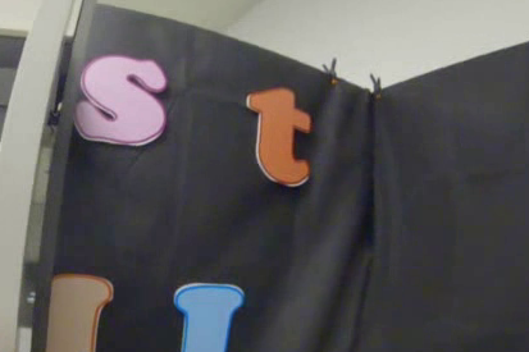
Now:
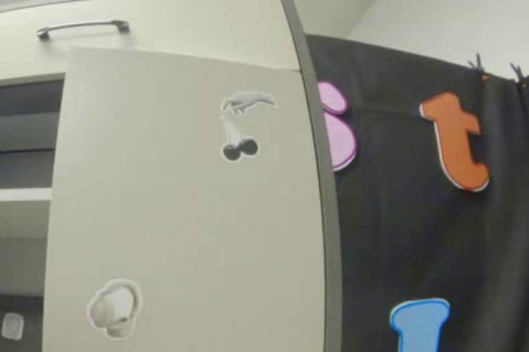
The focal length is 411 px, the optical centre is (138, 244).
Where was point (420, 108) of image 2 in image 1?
[248, 98]
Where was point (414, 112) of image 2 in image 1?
[240, 101]
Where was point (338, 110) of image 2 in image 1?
[156, 89]
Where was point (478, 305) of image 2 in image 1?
[278, 298]
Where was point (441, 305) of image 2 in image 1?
[234, 292]
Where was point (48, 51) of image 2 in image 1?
out of view
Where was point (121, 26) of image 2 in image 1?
out of view
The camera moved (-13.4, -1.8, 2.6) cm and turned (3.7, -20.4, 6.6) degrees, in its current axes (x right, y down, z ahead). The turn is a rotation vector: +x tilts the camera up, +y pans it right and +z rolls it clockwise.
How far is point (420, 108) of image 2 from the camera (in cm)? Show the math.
Match in image 1: (248, 98)
Lens distortion: too large to triangulate
Estimated depth ~ 70.3 cm
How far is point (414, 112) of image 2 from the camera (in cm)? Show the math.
Match in image 1: (240, 101)
Lens distortion: too large to triangulate
Estimated depth ~ 70.4 cm
